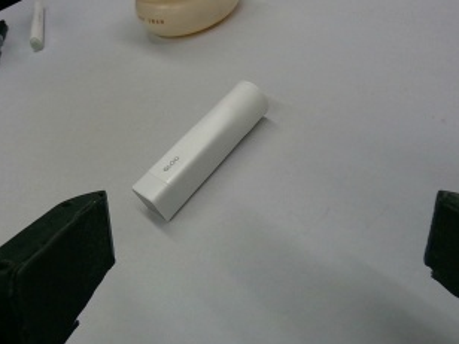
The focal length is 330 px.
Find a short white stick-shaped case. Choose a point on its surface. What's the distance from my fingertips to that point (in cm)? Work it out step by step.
Where the fingertips would meet: at (263, 197), depth ≈ 11.2 cm
Short white stick-shaped case: at (201, 149), depth ≈ 17.4 cm
Ahead = object depth − fingertip depth = 17.4 − 11.2 = 6.2 cm
Right of the fingertips ≈ -2.8 cm
Down from the fingertips ≈ -2.2 cm
Distance = √(ahead² + right² + down²) = √(6.2² + (-2.8)² + (-2.2)²) = 7.1 cm
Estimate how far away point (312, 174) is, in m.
0.163
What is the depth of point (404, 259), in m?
0.127
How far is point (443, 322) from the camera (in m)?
0.110
